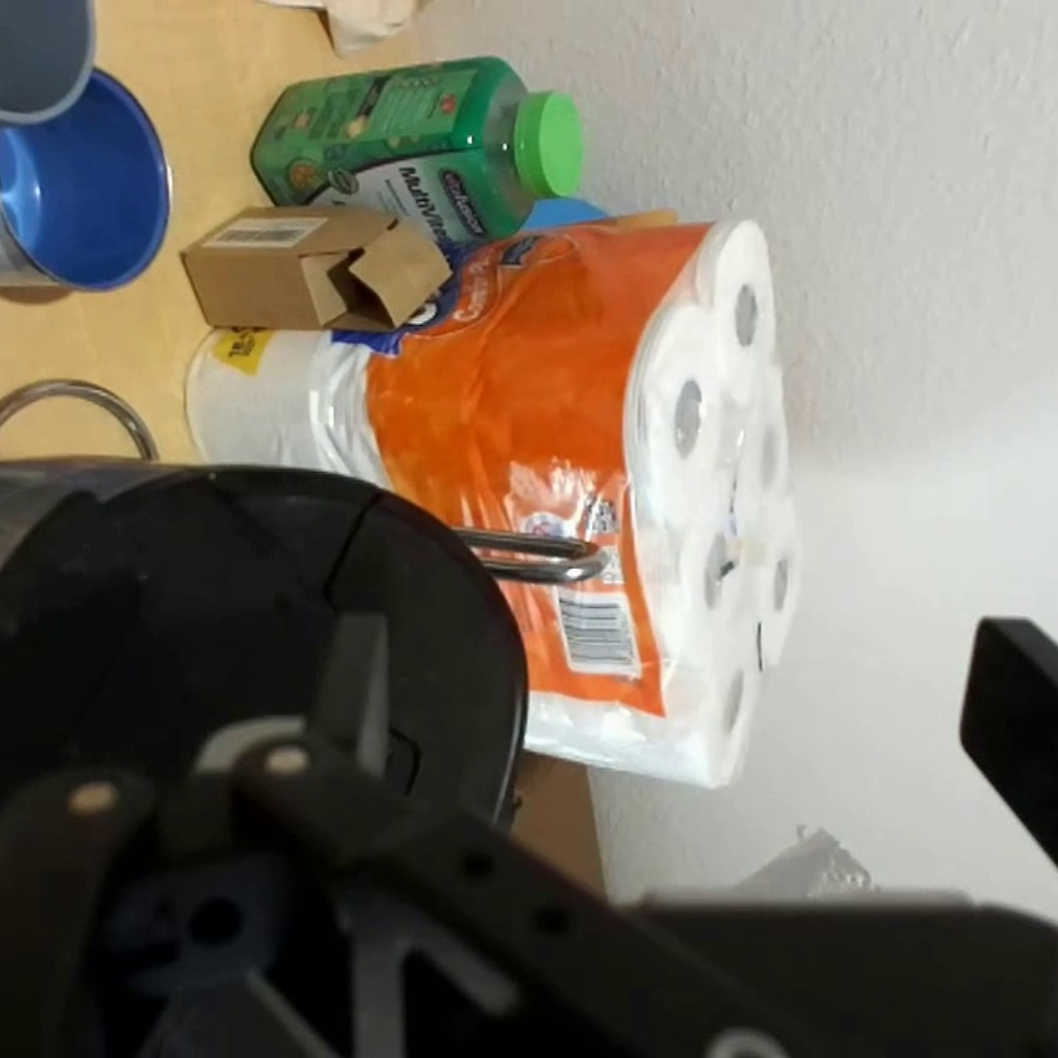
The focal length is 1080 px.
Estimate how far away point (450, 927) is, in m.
0.085
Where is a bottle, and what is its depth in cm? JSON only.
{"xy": [434, 144], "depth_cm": 60.6}
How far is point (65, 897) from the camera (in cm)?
9.3
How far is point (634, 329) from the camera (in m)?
0.529
